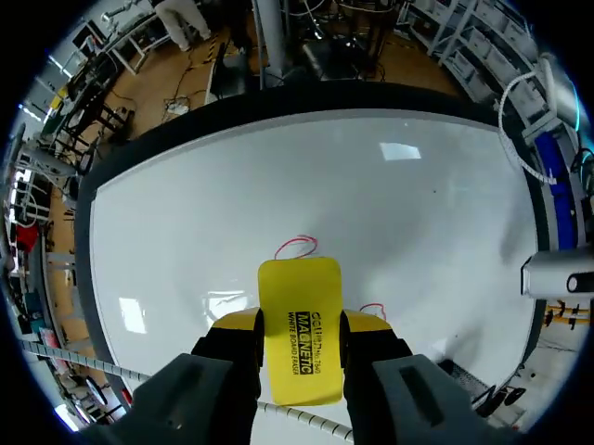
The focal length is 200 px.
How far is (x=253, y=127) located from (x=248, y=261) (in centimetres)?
15.6

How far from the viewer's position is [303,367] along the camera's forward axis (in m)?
0.091

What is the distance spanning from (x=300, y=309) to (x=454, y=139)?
30.5 centimetres

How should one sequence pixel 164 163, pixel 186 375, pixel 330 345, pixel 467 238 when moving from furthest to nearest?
1. pixel 164 163
2. pixel 467 238
3. pixel 330 345
4. pixel 186 375

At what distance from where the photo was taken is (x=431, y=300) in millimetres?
177

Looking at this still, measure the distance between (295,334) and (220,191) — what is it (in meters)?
0.166

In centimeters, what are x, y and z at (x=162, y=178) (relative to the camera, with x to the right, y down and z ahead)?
(-18.3, -6.4, 20.5)

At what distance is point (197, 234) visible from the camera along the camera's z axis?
0.635 feet

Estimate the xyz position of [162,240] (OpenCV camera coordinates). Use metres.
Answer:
(-0.168, 0.016, 0.194)

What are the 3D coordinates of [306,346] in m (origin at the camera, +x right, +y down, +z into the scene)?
(0.003, 0.066, 0.094)

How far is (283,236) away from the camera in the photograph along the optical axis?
0.626ft

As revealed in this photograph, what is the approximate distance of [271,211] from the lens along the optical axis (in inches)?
7.66

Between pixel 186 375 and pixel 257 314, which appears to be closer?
pixel 186 375

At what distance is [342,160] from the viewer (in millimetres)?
200

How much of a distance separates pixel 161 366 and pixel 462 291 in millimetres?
421

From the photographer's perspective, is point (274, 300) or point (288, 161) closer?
point (274, 300)

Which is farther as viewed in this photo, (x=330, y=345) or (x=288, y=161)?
(x=288, y=161)

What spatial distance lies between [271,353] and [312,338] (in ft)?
0.083

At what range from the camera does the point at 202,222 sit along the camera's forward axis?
0.195 metres

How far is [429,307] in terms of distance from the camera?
0.577 feet

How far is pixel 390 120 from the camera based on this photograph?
207mm

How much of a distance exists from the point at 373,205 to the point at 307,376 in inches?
6.56

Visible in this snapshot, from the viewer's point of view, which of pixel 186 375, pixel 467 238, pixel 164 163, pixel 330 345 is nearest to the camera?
pixel 186 375
